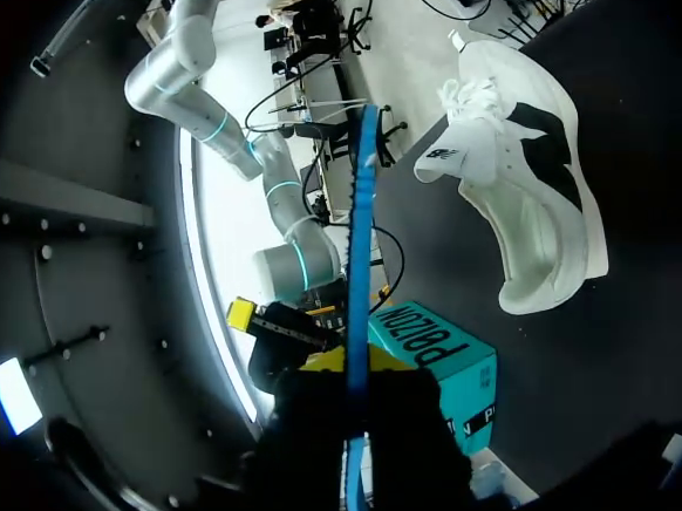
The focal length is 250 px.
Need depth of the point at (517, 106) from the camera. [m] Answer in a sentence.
I'd estimate 0.14 m.
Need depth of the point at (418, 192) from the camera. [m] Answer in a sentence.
I'd estimate 0.53 m.
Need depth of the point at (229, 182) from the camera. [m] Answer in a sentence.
I'd estimate 3.08 m.
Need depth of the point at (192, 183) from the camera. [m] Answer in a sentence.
I'd estimate 2.90 m.
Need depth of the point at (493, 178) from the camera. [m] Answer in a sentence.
I'd estimate 0.15 m.
